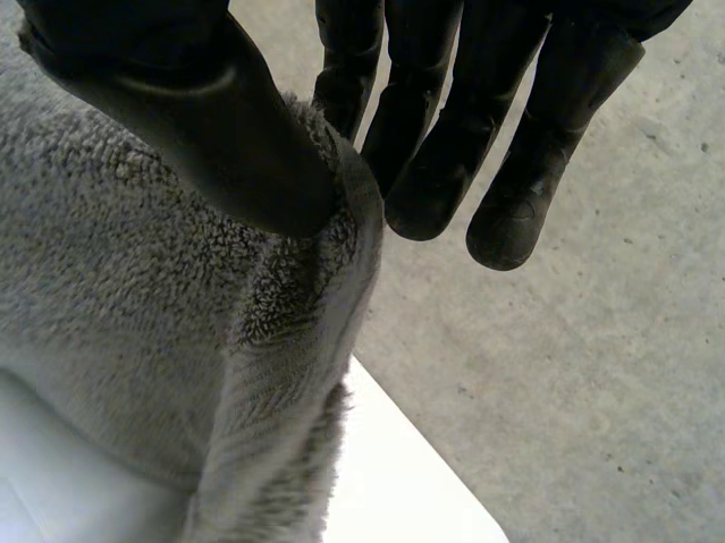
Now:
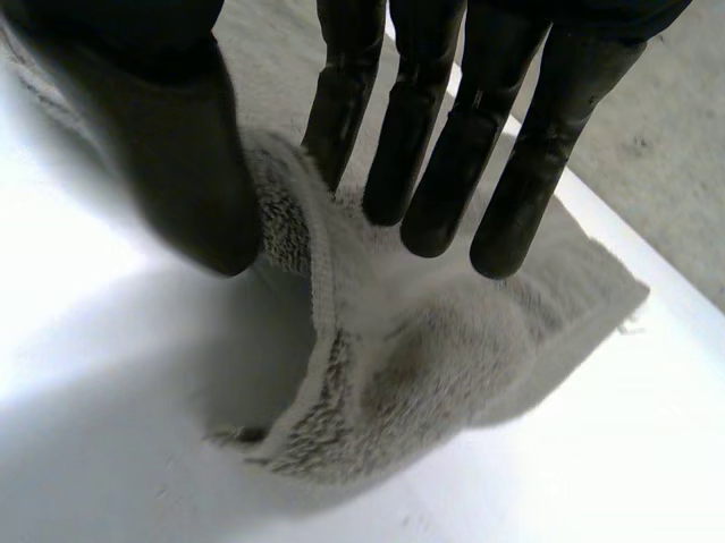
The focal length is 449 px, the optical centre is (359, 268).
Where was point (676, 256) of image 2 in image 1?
[392, 391]
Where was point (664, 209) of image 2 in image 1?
[383, 357]
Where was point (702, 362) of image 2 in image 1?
[374, 481]
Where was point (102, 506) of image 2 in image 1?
out of view
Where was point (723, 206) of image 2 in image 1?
[415, 359]
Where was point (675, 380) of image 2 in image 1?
[339, 501]
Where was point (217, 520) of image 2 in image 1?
out of view
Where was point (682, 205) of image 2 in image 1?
[393, 355]
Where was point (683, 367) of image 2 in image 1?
[352, 489]
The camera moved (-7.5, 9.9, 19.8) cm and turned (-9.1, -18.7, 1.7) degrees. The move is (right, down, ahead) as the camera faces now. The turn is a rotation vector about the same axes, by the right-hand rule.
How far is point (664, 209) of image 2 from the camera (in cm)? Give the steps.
Match in image 1: (383, 357)
Lens distortion: small
Without the rotation = (383, 357) rotated by (9.1, 18.7, -1.7) degrees = (538, 285)
Parallax in x = 538 - 664 = -126 px
Pixels from centre = 538 - 359 = 179 px
Depth = (focal length * move right - pixels from centre * move ahead) / parallax = (449 * (-7.5) - 179 * 19.8) / (-126) = (-3367.5 - 3544.2) / (-126) = -6911.7 / (-126) = 54.9 cm
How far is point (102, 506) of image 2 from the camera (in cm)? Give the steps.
Match in image 1: out of view, so can't triangulate
Depth by eye ~ 10.2 cm
